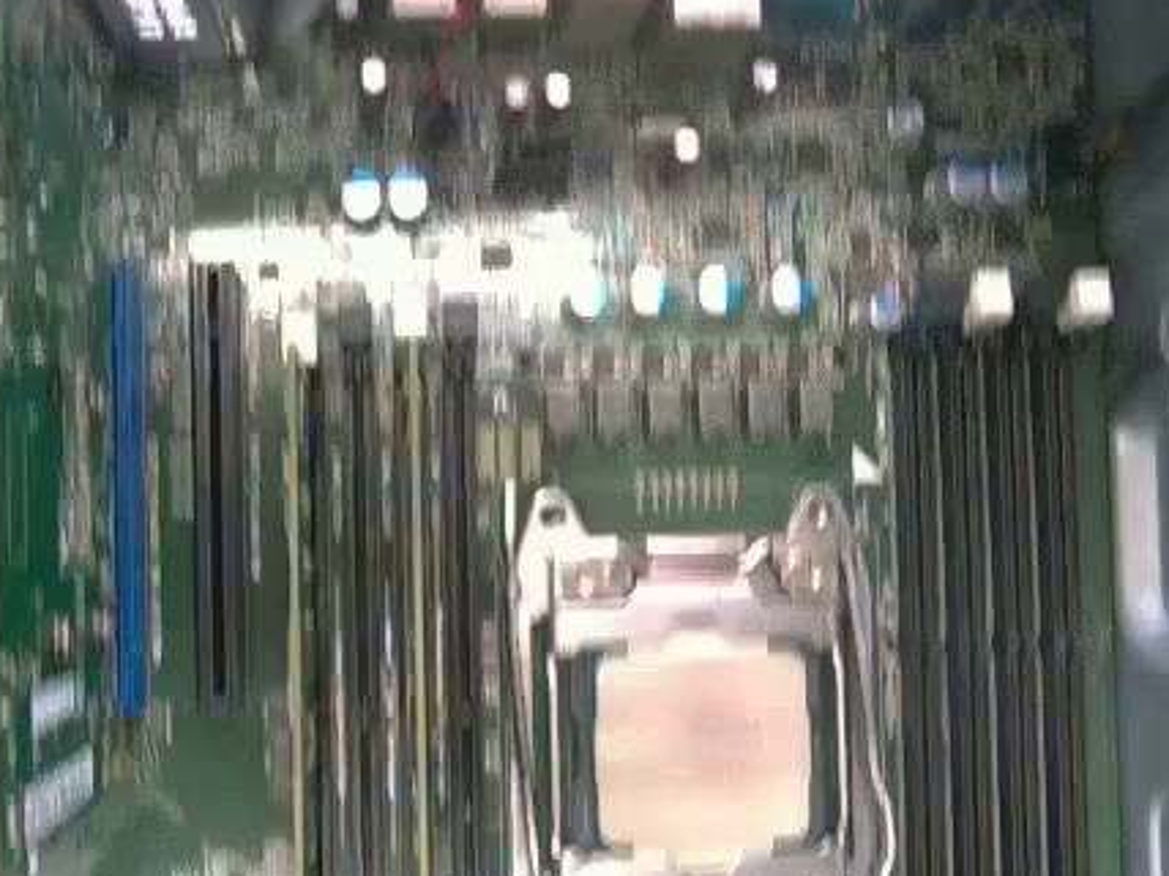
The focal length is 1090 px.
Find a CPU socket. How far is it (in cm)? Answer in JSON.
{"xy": [703, 798], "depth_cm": 21.5}
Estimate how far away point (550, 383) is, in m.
0.220
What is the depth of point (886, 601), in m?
0.225
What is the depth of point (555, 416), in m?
0.218
